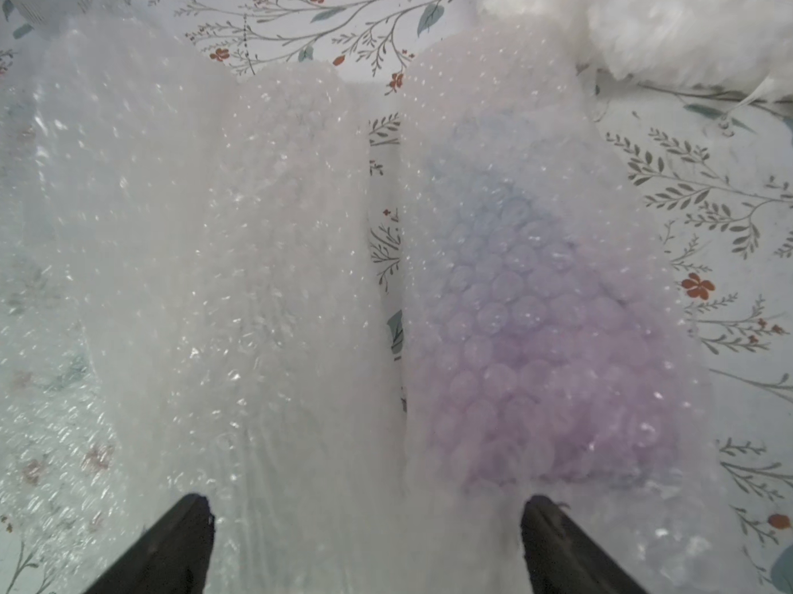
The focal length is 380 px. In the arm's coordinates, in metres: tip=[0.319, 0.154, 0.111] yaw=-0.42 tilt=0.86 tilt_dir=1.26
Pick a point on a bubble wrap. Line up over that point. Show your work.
Bubble wrap: at (556, 383)
Spot straight below the gripper: (380, 509)
Offset right in the image ≈ 0.050 m
Offset up in the image ≈ 0.031 m
Image right, in the arm's axes = (cos(yaw), sin(yaw)) = (cos(-0.42), sin(-0.42)) = (0.913, -0.408)
Image up, in the arm's axes = (-sin(yaw), cos(yaw)) = (0.408, 0.913)
Move = offset right × image right + offset up × image up = 0.050 × (0.913, -0.408) + 0.031 × (0.408, 0.913) = (0.058, 0.008) m
New position = tip + move = (0.319, 0.154) + (0.058, 0.008) = (0.377, 0.162) m
Length of the move = √(0.058² + 0.008²) = 0.059 m
Already lined up (within 0.02 m)? 0.059 ≥ 0.02, so no
